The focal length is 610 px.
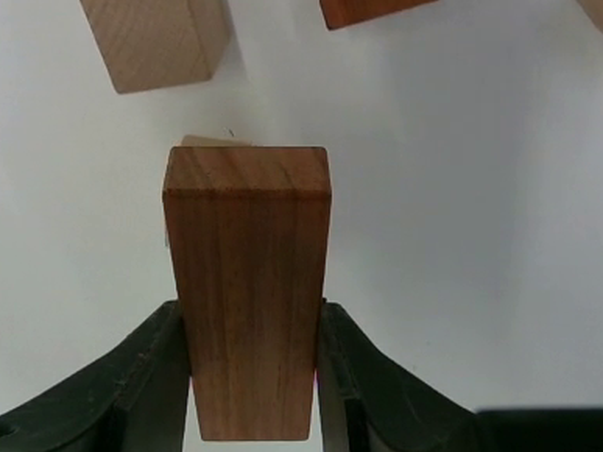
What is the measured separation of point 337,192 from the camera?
22.9cm

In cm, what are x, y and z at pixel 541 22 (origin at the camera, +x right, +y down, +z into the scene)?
(7.1, -6.0, 18.4)

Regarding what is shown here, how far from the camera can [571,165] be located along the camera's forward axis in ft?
0.698

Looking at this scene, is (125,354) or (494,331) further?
(494,331)

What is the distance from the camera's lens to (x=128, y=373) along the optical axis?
97 millimetres

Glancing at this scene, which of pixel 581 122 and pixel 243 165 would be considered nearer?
pixel 243 165

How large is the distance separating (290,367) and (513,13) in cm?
12.3

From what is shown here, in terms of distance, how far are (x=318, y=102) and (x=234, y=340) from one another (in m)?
0.100

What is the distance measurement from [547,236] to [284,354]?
13.8 centimetres

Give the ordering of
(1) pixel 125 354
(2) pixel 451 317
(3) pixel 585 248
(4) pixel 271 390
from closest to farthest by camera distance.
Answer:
(1) pixel 125 354 → (4) pixel 271 390 → (3) pixel 585 248 → (2) pixel 451 317

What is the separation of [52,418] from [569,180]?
0.632ft

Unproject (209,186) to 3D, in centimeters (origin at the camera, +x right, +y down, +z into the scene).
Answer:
(-1.6, -0.7, 10.6)

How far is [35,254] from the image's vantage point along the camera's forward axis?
0.264 m

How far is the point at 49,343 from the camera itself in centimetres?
30.3

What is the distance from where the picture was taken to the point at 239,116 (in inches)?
8.35

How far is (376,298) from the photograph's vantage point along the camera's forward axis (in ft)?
0.858

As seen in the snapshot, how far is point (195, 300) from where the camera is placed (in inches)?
4.89

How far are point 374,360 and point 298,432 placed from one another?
0.218 ft

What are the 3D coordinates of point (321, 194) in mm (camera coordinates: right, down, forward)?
(3, -6, 108)

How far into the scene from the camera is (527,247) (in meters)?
0.237

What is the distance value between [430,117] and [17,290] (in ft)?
0.663

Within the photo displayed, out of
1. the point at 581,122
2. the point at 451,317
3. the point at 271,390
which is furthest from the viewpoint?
the point at 451,317

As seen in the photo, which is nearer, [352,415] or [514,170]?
[352,415]
